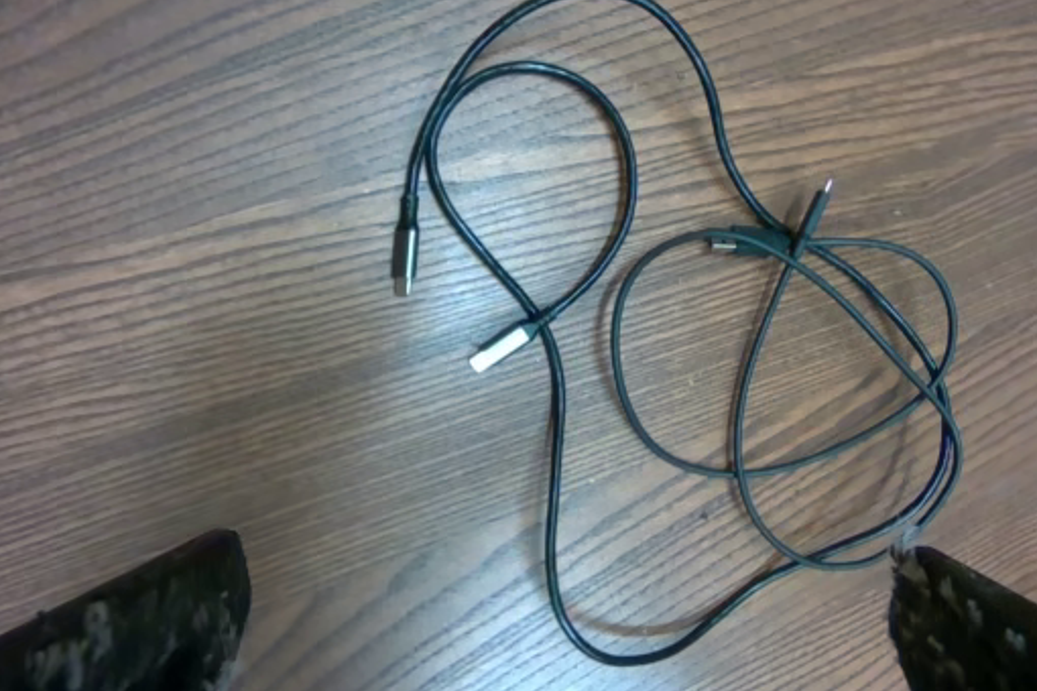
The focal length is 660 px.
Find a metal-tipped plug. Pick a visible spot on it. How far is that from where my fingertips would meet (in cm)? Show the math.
Where the fingertips would meet: pixel (573, 572), depth: about 9.5 cm
Metal-tipped plug: pixel (517, 336), depth: about 29.8 cm
Ahead = object depth - fingertip depth = 29.8 - 9.5 = 20.3 cm
Right of the fingertips: about -2.7 cm
Down from the fingertips: about -3.5 cm
Distance = sqrt(ahead^2 + right^2 + down^2) = sqrt(20.3^2 + (-2.7)^2 + (-3.5)^2) = 20.8 cm
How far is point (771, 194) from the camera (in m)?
0.339
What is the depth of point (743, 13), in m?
0.330
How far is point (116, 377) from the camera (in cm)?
26.2
